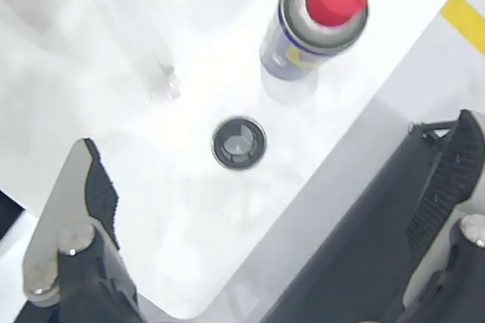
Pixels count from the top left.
Q1. How wide must the gripper open to fit around the cylinder?
A1. To grasp the cylinder, the gripper must open about 0.055 meters.

Q2. Tell me which of the cylinder and the spray can is more distant from the lens.
A2. Seen from the camera, of the cylinder and the spray can the further one is the cylinder.

Q3. Distance between the spray can located at (316, 23) and the cylinder located at (238, 143) please
A3. The straight-line distance between the spray can and the cylinder is 0.182 meters.

